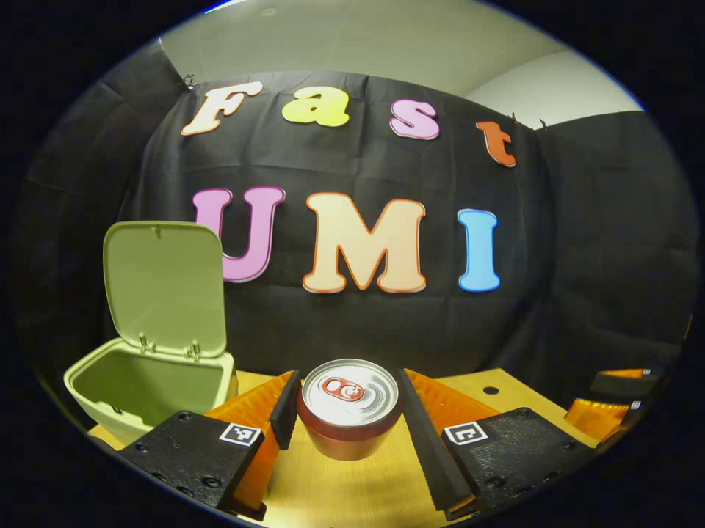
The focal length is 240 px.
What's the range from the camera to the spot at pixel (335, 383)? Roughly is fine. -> 109 millimeters.
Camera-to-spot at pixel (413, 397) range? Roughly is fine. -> 96 millimeters.
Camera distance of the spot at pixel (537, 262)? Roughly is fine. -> 631 millimeters.
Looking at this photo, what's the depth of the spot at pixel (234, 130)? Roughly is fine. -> 577 millimeters.
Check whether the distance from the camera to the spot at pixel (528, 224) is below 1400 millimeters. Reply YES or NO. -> YES.
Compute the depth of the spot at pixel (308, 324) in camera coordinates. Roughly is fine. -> 631 millimeters.
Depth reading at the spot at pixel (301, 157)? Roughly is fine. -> 611 millimeters.
